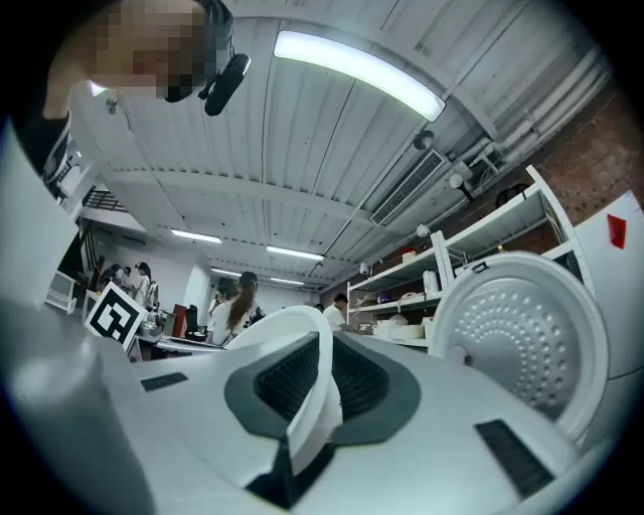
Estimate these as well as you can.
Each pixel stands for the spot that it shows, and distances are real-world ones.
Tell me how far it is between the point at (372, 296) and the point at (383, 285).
48.2 cm

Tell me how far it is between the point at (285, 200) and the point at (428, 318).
215.9 cm

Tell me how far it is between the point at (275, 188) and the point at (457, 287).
220.9 cm

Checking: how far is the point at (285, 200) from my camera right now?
195.8 cm

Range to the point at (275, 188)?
193.2 cm

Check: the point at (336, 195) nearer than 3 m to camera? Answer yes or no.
Yes

